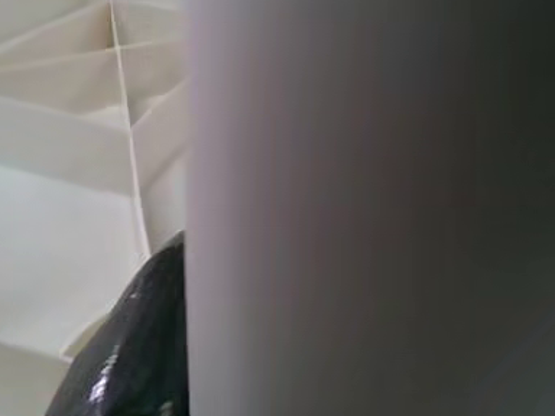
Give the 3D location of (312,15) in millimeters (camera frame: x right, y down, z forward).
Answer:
(3, -16, 47)

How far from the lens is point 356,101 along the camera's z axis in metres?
0.049

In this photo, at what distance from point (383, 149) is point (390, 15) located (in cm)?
1.1

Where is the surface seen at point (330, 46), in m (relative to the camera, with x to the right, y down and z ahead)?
(0.004, -0.013, 0.048)

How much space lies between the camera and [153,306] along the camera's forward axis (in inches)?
2.56

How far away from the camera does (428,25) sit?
0.046 m

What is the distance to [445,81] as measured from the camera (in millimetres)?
48

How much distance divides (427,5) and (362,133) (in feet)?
0.039

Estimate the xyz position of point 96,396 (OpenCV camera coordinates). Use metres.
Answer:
(-0.018, 0.019, 0.061)

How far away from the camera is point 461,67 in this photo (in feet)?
0.155

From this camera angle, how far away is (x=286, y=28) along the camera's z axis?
0.047 metres

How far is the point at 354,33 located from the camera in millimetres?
47

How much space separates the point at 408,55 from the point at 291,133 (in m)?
0.012

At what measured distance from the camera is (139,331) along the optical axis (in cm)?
6.3

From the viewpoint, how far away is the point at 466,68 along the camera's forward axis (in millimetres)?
47
